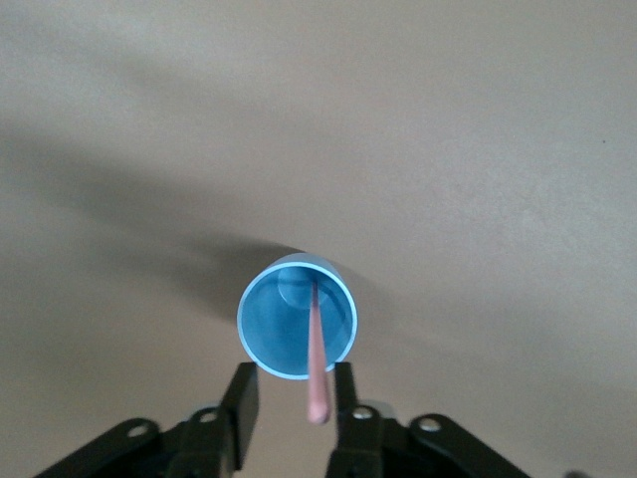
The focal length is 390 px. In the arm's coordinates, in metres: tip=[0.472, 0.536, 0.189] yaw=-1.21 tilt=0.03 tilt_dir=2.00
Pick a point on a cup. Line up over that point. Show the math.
Cup: pixel (273, 316)
Where the gripper would land: (308, 311)
Error right in the picture ≈ -0.032 m
Error up in the picture ≈ -0.019 m
Picture right, in the arm's axes = (cos(yaw), sin(yaw)) = (cos(-1.21), sin(-1.21)) = (0.353, -0.936)
Picture up, in the arm's axes = (-sin(yaw), cos(yaw)) = (0.936, 0.353)
Move = error right × picture right + error up × picture up = -0.032 × (0.353, -0.936) + (-0.019) × (0.936, 0.353) = (-0.029, 0.023) m
New position = tip + move = (0.472, 0.536) + (-0.029, 0.023) = (0.443, 0.559) m
Distance to move = √((-0.029)² + 0.023²) = 0.037 m
Lined up before moving (within 0.02 m)? 0.037 ≥ 0.02, so no
